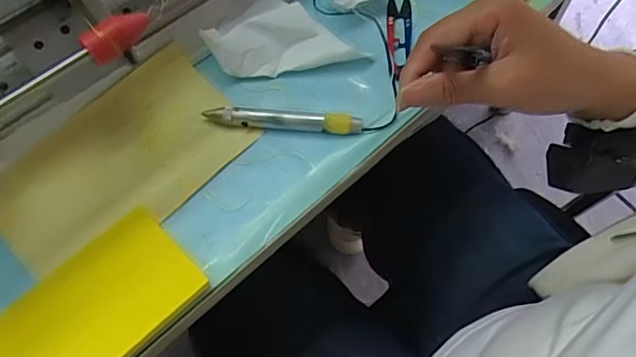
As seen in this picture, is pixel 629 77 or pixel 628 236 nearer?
pixel 629 77

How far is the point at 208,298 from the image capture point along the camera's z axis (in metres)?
0.36

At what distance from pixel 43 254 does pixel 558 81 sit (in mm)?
363

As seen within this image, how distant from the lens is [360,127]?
0.42 meters

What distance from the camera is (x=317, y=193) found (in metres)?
0.40

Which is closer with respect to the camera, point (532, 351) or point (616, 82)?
point (616, 82)

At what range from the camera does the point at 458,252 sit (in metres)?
0.61

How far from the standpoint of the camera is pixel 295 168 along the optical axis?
408 millimetres

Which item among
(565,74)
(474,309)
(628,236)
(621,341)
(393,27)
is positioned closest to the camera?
(621,341)

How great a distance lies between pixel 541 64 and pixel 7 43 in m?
0.35

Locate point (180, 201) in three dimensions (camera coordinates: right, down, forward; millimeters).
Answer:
(-105, 18, 395)

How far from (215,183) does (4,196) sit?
0.511 ft

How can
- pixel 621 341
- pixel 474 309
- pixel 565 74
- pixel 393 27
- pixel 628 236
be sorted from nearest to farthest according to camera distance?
pixel 621 341 < pixel 565 74 < pixel 628 236 < pixel 393 27 < pixel 474 309

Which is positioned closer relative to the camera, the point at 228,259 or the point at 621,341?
the point at 621,341

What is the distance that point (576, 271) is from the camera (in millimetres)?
429

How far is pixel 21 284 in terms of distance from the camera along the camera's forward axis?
369 mm

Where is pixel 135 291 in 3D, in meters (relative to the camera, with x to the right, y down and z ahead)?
(-0.123, 0.076, 0.349)

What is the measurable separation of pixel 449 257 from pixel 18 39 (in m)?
0.49

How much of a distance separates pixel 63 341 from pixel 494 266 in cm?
42.7

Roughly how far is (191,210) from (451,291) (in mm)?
353

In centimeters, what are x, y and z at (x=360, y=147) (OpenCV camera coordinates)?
(3.4, -2.5, 41.4)

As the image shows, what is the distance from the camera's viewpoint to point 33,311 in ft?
1.12

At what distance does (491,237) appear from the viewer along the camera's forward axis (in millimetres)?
588
